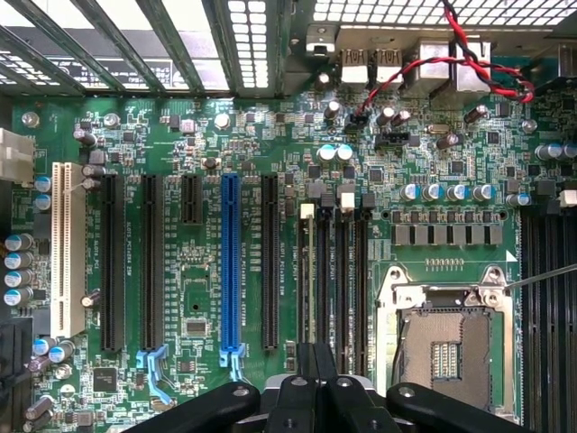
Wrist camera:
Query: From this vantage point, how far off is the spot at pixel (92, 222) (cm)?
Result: 18.7 cm.
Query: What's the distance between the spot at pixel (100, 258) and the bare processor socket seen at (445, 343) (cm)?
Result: 19.1 cm.
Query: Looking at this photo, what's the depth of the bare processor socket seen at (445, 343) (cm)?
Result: 19.3 cm.
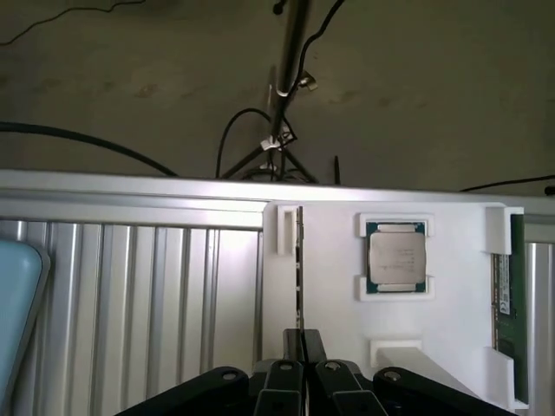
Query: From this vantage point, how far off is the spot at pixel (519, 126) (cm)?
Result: 120.3 cm.
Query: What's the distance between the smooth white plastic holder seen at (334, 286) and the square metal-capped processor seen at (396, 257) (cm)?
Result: 5.0 cm.
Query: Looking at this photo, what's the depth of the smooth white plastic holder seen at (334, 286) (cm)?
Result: 25.8 cm.
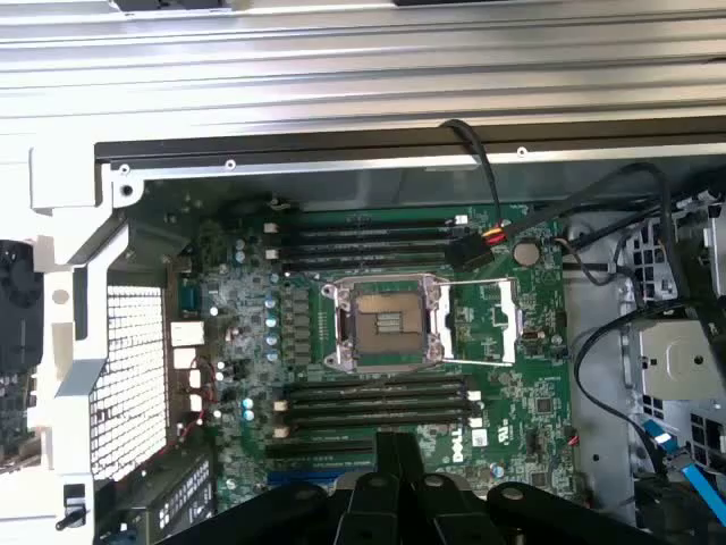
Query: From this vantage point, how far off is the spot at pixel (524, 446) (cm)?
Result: 35.5 cm.
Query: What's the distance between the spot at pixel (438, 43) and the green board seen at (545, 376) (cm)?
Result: 29.5 cm.
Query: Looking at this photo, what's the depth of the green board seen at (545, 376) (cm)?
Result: 35.7 cm.
